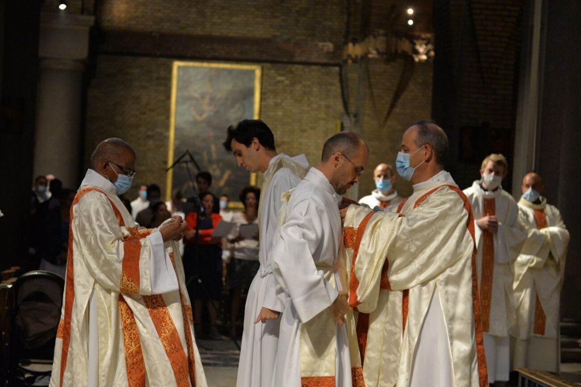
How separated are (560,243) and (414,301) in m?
4.58

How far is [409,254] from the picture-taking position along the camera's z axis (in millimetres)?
3609

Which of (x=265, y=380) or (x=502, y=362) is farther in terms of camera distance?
(x=502, y=362)

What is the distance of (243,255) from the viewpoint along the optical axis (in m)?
9.30

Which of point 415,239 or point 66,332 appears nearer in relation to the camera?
point 415,239

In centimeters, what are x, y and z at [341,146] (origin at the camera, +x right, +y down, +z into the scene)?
(23, -22, 346)

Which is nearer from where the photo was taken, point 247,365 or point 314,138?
point 247,365

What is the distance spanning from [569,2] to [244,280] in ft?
16.8

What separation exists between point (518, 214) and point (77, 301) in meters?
4.72

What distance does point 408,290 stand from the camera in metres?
3.68

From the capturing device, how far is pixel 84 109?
17078mm

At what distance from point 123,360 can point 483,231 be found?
404 cm

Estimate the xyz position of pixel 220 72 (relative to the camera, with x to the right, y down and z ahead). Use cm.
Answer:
(-164, -282, 1752)

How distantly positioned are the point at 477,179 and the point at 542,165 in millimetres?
1616

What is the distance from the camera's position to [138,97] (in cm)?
1725

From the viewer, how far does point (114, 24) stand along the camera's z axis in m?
17.2

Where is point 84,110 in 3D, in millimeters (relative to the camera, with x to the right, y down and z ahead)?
(-4671, -1882, 17078)

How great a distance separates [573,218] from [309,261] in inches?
252

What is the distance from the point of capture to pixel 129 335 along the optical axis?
420 centimetres

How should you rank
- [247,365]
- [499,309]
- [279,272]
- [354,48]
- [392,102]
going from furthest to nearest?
[354,48]
[392,102]
[499,309]
[247,365]
[279,272]

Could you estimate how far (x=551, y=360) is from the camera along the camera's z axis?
25.2 ft

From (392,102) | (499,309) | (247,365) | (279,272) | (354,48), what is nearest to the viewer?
(279,272)

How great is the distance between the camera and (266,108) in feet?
57.7
